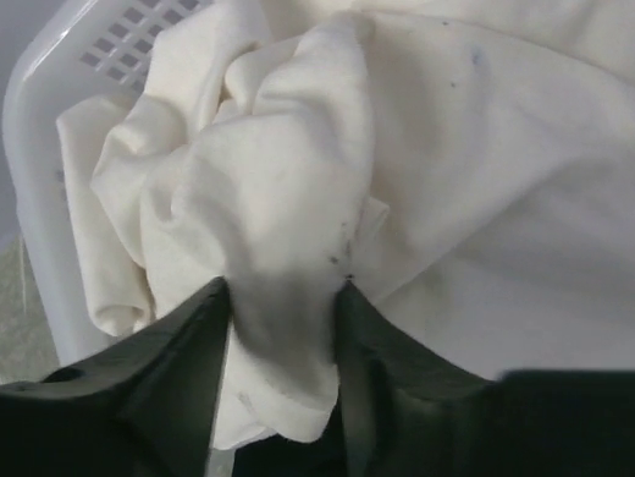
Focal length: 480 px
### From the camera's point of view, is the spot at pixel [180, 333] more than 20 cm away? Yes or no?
No

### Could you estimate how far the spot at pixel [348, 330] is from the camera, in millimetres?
Approximately 105 mm

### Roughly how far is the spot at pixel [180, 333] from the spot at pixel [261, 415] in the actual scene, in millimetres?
Approximately 67 mm

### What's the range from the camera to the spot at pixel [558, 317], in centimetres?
Approximately 14.5 cm

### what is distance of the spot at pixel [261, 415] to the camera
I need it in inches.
Approximately 6.0 in

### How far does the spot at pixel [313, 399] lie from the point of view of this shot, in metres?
Approximately 0.144 m

